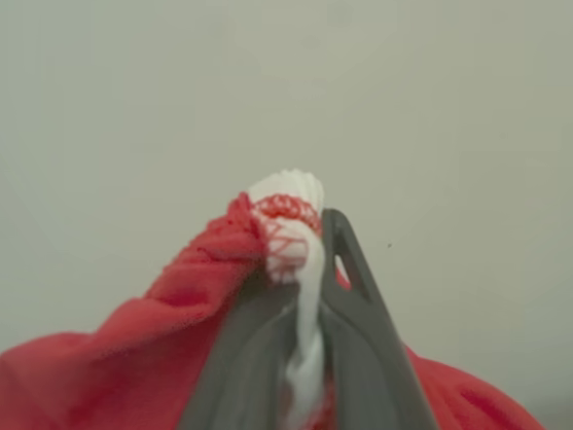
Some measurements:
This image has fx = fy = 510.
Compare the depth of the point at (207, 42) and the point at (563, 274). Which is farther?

the point at (563, 274)

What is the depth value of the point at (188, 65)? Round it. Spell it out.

forty-eight centimetres

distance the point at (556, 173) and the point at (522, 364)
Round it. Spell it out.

twenty-six centimetres

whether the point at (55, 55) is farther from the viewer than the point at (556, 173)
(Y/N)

N

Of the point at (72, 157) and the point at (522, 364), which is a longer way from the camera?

the point at (522, 364)

